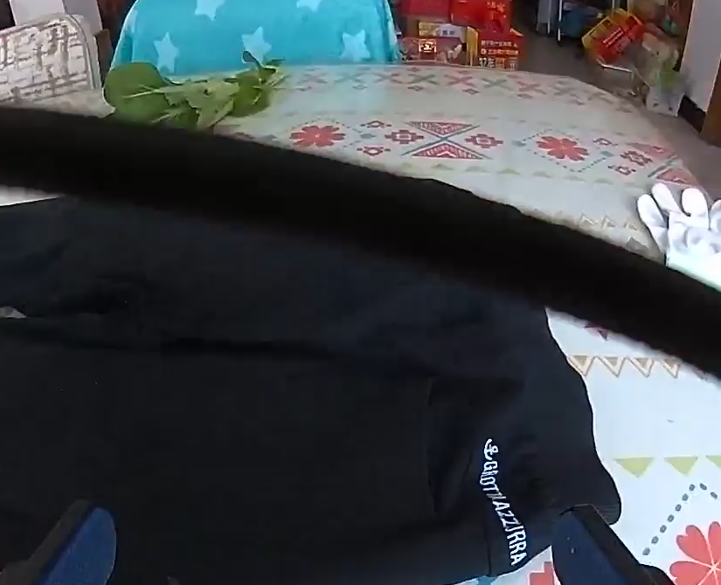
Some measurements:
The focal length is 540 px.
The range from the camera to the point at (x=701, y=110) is 243.2 cm.
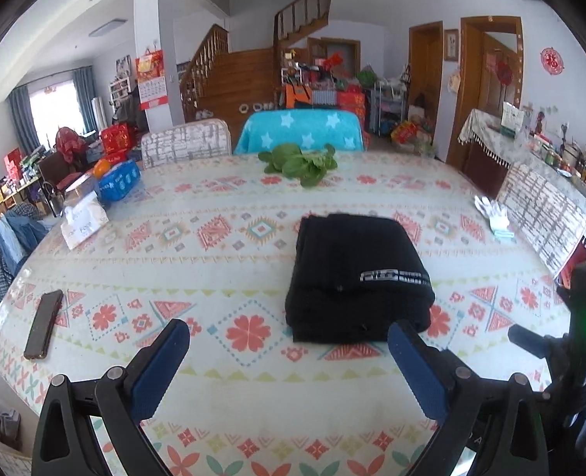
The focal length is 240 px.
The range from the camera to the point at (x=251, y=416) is 18.9 cm.
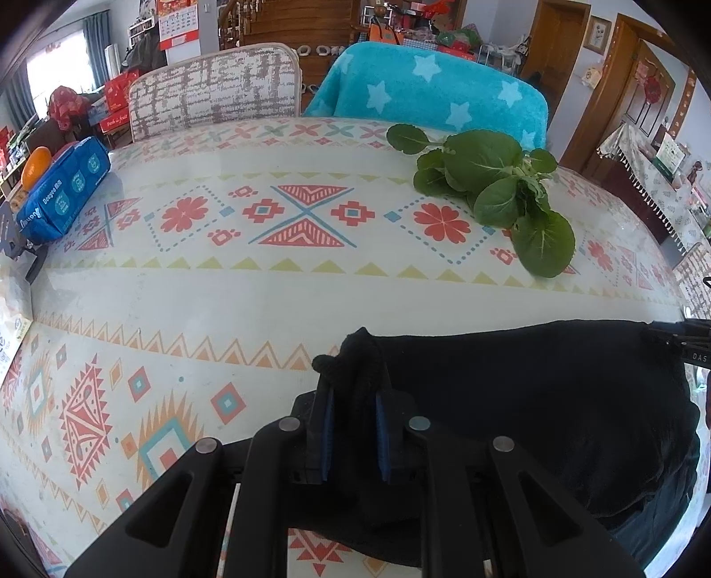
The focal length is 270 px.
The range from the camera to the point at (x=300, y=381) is 15.0 cm.
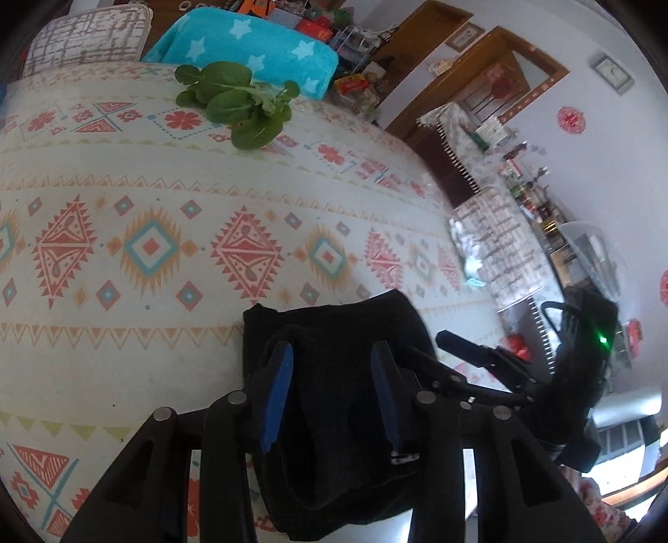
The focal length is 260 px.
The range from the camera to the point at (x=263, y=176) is 28.3 cm.
